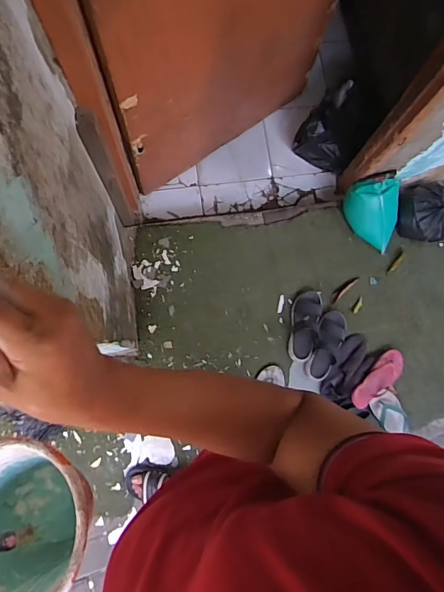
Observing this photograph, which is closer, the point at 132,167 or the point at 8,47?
the point at 8,47

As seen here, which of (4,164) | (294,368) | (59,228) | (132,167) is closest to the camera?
(4,164)

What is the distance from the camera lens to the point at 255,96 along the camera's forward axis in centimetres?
142.1

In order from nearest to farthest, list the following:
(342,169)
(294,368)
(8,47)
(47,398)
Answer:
(47,398) < (8,47) < (294,368) < (342,169)

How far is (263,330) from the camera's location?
1481mm

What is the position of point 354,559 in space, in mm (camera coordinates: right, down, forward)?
(79, 156, 252)

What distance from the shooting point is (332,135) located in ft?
5.49

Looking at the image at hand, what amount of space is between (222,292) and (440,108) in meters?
0.86

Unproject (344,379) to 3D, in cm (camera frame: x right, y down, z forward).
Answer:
(42.7, 28.8, 144.8)

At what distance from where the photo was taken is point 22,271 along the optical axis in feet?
1.60

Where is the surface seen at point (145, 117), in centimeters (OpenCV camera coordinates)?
(-21.3, -49.5, 112.1)

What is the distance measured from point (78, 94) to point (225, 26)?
0.41 m

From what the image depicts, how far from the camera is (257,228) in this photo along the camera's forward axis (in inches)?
59.20

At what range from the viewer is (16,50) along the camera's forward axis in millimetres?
559

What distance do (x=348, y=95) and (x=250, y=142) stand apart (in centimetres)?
41.8

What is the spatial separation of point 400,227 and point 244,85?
2.503ft

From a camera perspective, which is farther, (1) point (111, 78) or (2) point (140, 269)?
(2) point (140, 269)

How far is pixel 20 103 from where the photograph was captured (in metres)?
0.55

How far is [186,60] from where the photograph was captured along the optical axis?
1005mm

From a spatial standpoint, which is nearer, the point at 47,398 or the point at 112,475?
the point at 47,398

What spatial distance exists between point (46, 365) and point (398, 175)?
1.44 meters

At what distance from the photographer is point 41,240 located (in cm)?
57.6

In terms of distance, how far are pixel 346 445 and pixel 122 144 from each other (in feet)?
3.50
